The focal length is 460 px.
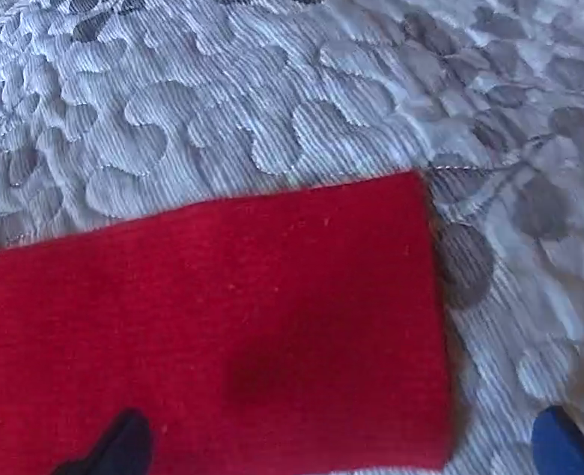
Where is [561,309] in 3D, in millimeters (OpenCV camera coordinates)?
(92, 23, 137)

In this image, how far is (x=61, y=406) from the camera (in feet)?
0.449

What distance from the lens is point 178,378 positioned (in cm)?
13.7

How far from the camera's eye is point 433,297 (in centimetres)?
14.2

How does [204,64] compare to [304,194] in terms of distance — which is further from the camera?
[204,64]

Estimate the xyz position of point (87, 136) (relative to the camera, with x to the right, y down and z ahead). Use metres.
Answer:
(-0.086, -0.044, 0.177)

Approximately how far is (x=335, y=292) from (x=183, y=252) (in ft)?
0.175

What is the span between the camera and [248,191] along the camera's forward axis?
0.544 feet

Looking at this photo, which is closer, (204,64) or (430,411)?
(430,411)

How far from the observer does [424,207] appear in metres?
0.155

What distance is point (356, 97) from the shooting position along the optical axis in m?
0.177

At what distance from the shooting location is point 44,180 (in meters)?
0.175

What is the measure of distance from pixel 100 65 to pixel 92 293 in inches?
4.50

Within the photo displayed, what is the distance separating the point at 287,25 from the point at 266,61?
0.025 m

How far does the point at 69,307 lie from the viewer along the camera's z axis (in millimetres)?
149

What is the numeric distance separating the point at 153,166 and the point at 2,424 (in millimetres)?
114

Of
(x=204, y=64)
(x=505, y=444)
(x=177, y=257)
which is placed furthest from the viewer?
(x=204, y=64)

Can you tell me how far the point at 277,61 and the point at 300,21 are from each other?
0.028 meters

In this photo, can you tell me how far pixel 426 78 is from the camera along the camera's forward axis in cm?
17.9

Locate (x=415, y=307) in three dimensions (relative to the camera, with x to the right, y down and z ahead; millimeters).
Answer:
(39, 22, 141)

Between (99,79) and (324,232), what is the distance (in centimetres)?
13.1

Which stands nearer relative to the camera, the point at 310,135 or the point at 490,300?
the point at 490,300

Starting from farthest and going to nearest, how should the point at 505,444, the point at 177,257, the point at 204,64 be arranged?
the point at 204,64 > the point at 177,257 > the point at 505,444
